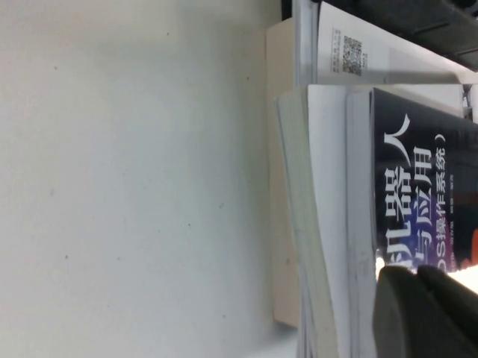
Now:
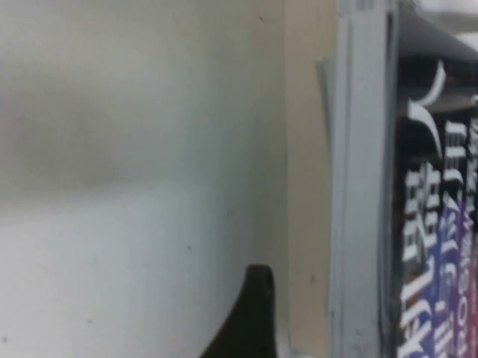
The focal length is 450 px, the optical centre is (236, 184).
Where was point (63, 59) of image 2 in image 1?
[98, 95]
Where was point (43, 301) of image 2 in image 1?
[79, 243]
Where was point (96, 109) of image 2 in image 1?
[118, 126]
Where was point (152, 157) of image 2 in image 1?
[155, 160]
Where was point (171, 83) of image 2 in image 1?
[170, 113]
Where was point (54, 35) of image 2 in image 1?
[93, 81]
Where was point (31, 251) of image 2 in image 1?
[73, 210]
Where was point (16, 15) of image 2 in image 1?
[70, 68]
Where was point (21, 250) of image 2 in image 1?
[67, 208]
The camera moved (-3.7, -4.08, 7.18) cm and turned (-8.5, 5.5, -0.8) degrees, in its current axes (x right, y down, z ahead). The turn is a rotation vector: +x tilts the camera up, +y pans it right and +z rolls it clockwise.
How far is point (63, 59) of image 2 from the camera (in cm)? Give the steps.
Same point in image 1: (98, 95)
Lens distortion: small
With the camera's turn undone = (98, 95) rotated by (8.5, -5.5, 0.8) degrees = (44, 16)
Disparity in y = 16 − 59 = -43 px
Pixels from centre = 16 − 184 = -168 px
Depth = (focal length × move down − pixels from centre × move ahead) / disparity = (450 × (-4.08) − (-168) × 7.18) / (-43) = (-1836 − (-1206.24)) / (-43) = -629.76 / (-43) = 14.6 cm
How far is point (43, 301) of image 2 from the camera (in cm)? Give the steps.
Same point in image 1: (79, 243)
Lens distortion: small
With the camera's turn undone = (79, 243) rotated by (8.5, -5.5, 0.8) degrees = (30, 174)
Disparity in y = 174 − 301 = -127 px
Pixels from centre = 174 − 184 = -10 px
Depth = (focal length × move down − pixels from centre × move ahead) / disparity = (450 × (-4.08) − (-10) × 7.18) / (-127) = (-1836 − (-71.8)) / (-127) = -1764.2 / (-127) = 13.9 cm
